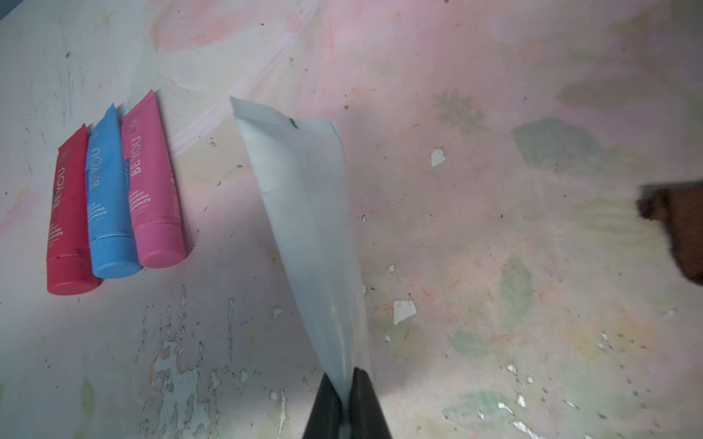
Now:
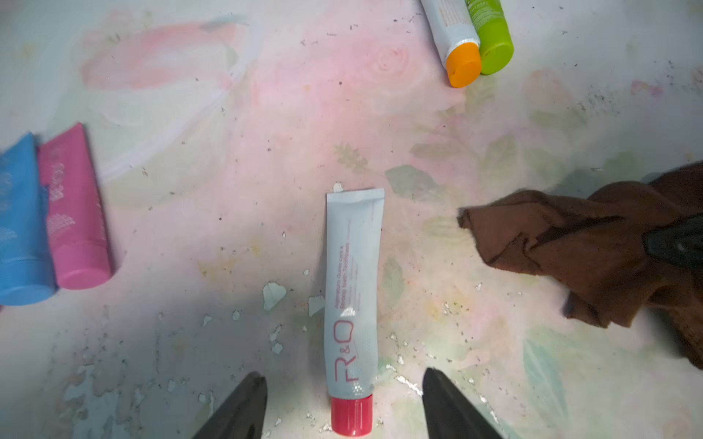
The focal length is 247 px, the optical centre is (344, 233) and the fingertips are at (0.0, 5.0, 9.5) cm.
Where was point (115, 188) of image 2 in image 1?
[186, 162]
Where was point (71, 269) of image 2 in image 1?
[149, 250]
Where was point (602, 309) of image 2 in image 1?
out of view
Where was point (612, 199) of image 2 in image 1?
out of view
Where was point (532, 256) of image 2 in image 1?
out of view
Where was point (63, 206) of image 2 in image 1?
[140, 183]
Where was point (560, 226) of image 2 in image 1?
out of view
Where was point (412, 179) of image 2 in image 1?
[557, 141]
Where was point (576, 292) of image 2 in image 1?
out of view
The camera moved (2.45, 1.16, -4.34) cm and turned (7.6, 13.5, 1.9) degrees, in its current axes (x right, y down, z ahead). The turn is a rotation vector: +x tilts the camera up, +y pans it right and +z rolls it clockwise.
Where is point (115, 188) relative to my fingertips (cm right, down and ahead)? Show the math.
Same point in image 1: (186, 162)
Lens distortion: small
With the camera's turn undone = (186, 162) rotated by (-7.6, -13.5, -1.9) degrees = (92, 193)
Parallax in x = 92 - 115 = -23 px
Pixels from centre = 92 - 344 = -252 px
Depth = (focal length * move right - pixels from centre * move ahead) / parallax = (247 * 2.45 - (-252) * (-4.34)) / (-23) = (605.15 - 1093.68) / (-23) = -488.53 / (-23) = 21.2 cm
Right of the camera ≈ -19.7 cm
Down from the camera ≈ -3.6 cm
Offset = (right, down, depth) - fingertips = (-19.7, -3.6, 21.2) - (0.0, 5.0, 9.5) = (-19.7, -8.6, 11.7) cm
Would closing now pinch that exact spot? no
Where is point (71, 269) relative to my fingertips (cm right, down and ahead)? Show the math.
Same point in image 1: (149, 250)
Lens distortion: small
With the camera's turn undone = (149, 250) rotated by (-7.6, -13.5, -1.9) degrees = (25, 303)
Parallax in x = 25 - 71 = -46 px
Pixels from centre = 25 - 344 = -319 px
Depth = (focal length * move right - pixels from centre * move ahead) / parallax = (247 * 2.45 - (-319) * (-4.34)) / (-46) = (605.15 - 1384.46) / (-46) = -779.31 / (-46) = 16.9 cm
Right of the camera ≈ -18.8 cm
Down from the camera ≈ 2.3 cm
Offset = (right, down, depth) - fingertips = (-18.8, 2.3, 16.9) - (0.0, 5.0, 9.5) = (-18.8, -2.7, 7.4) cm
Would closing now pinch that exact spot? no
